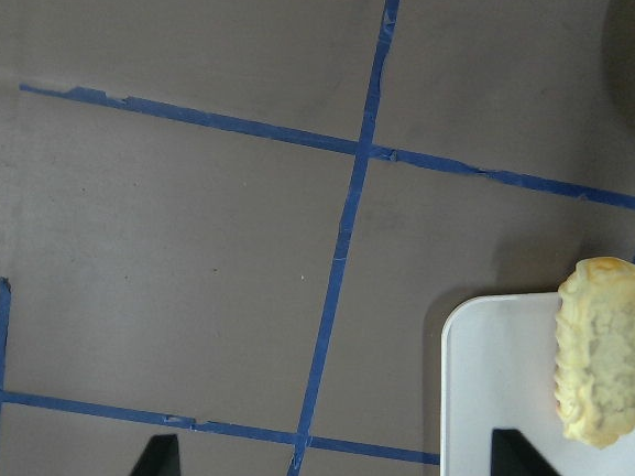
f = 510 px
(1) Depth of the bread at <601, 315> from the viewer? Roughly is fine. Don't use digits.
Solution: thirty-six centimetres
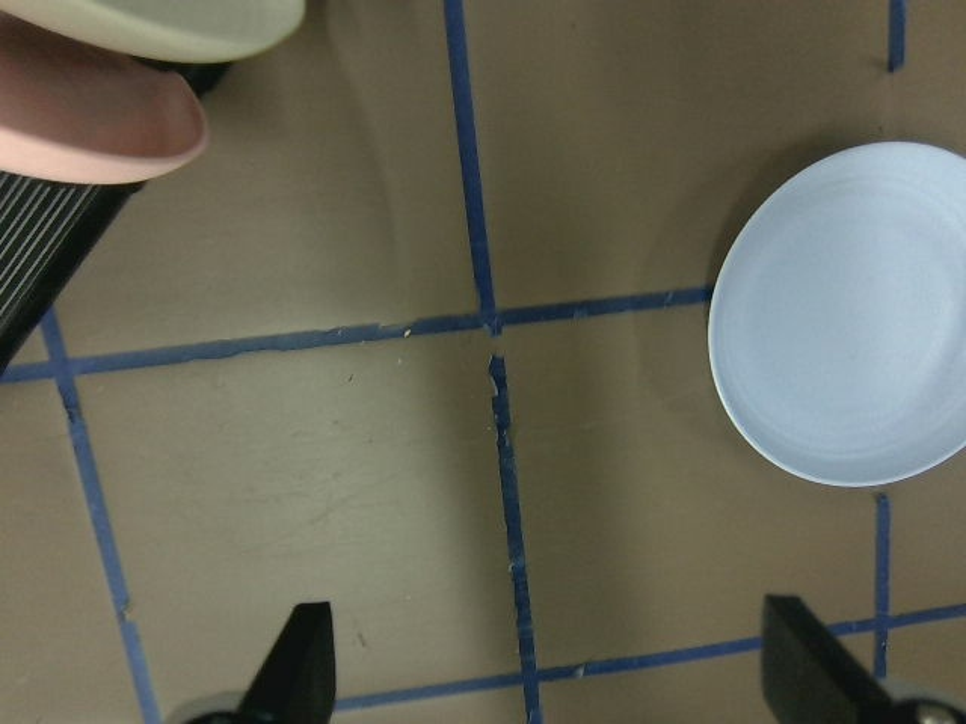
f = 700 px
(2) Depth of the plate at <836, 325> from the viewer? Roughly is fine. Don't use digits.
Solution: forty-two centimetres
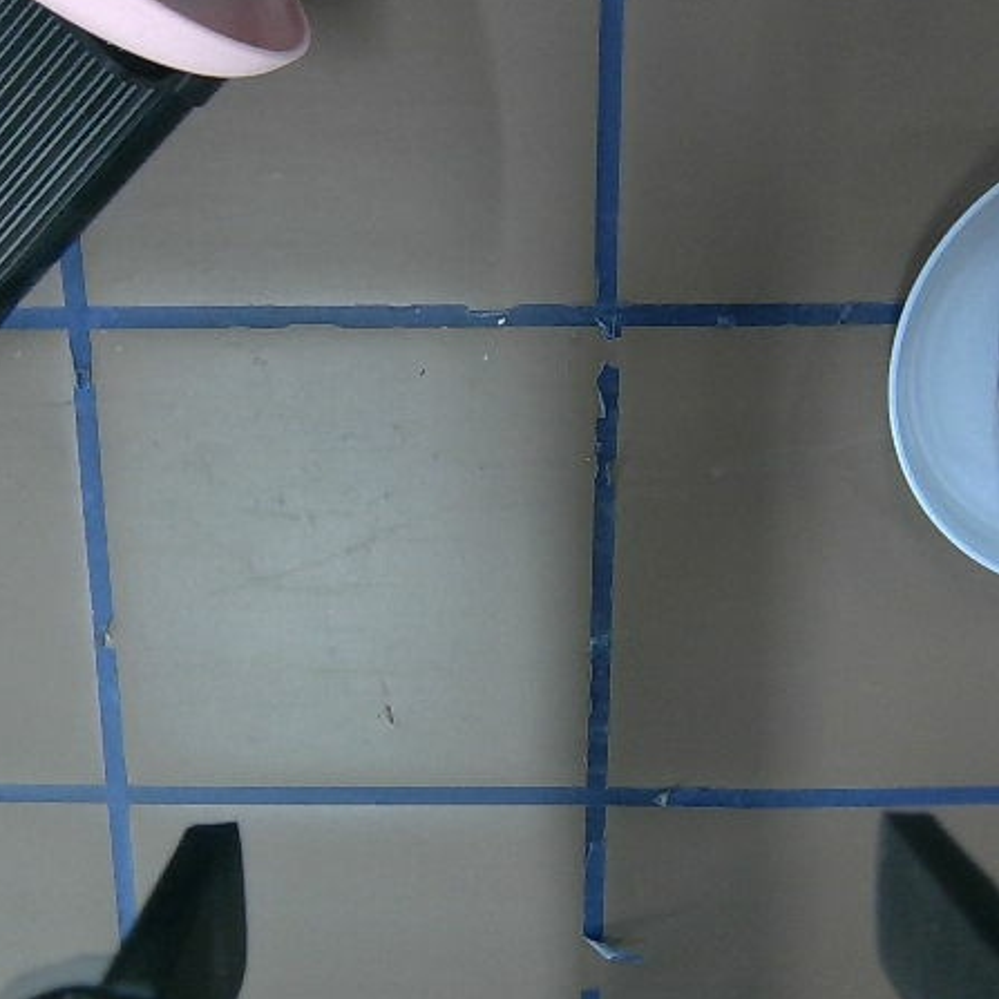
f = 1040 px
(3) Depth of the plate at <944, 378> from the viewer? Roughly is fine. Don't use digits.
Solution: forty-seven centimetres
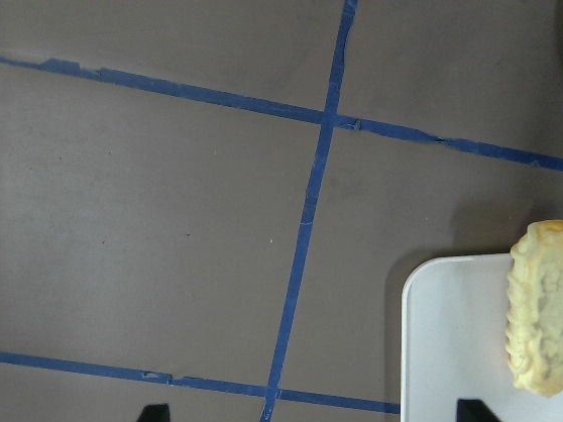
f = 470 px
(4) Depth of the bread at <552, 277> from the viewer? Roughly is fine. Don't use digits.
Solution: thirty-five centimetres
